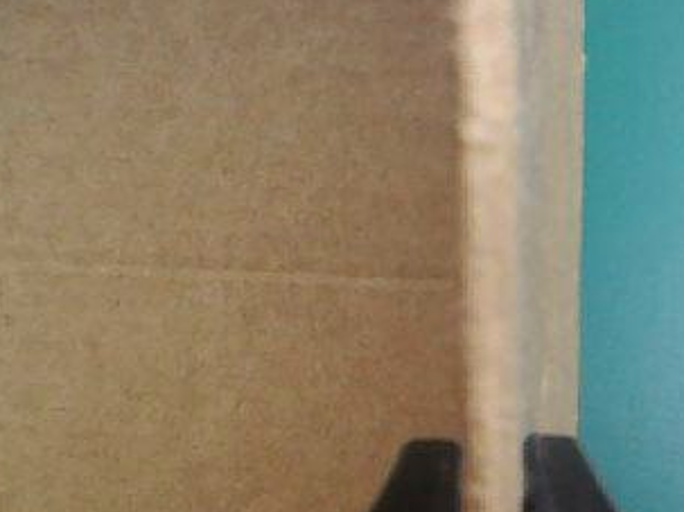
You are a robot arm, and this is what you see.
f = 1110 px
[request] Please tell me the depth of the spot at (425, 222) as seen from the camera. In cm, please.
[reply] 18.4 centimeters.
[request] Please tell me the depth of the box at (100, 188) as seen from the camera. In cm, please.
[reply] 19.7 centimeters.
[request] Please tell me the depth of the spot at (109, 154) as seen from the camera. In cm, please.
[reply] 19.6 centimeters.
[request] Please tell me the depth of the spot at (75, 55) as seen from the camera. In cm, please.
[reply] 19.4 centimeters.
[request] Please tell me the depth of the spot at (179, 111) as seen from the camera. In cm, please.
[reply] 19.1 centimeters.
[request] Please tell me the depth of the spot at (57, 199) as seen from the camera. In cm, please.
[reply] 19.9 centimeters.
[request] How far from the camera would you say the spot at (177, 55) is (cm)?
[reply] 19.0 centimeters.
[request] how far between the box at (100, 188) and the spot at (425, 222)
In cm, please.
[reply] 5.6 centimeters.
